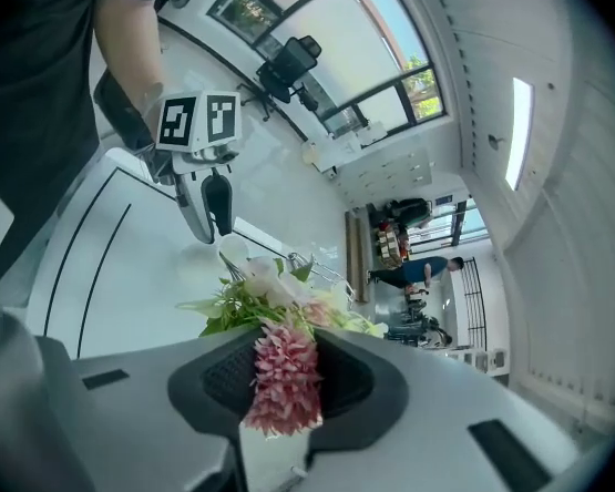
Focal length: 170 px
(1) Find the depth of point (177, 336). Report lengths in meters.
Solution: 0.284 m from the camera.
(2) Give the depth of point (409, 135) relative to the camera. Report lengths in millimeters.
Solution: Maybe 2486 mm.
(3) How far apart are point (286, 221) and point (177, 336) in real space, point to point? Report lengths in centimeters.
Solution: They're about 184.2 cm apart.
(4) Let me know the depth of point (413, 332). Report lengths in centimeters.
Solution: Estimated at 332.8 cm.
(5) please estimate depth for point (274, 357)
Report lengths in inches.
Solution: Roughly 3.3 in from the viewpoint.
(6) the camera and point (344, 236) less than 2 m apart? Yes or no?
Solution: No
